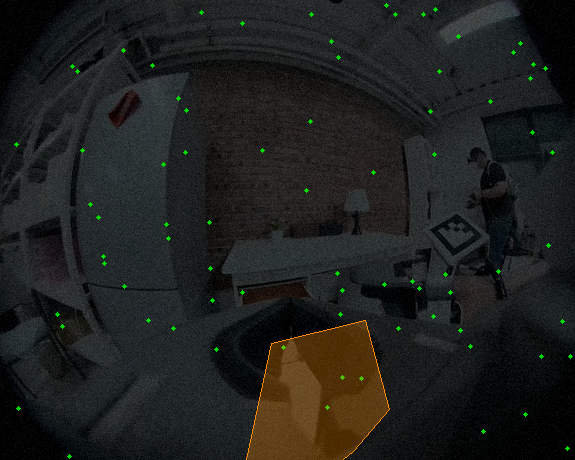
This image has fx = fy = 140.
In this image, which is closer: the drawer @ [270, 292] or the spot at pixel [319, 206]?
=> drawer @ [270, 292]
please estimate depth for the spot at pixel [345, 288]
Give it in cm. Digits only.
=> 112.7
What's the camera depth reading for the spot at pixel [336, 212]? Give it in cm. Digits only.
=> 123.0
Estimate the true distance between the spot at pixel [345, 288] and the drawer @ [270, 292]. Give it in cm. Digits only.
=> 83.6
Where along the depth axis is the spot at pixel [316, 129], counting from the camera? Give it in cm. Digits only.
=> 110.7
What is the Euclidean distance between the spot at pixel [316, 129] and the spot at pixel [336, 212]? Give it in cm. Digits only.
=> 79.1
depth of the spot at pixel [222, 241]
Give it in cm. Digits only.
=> 98.5
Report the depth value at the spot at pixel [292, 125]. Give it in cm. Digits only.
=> 104.5
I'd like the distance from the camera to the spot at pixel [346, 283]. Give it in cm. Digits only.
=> 110.9
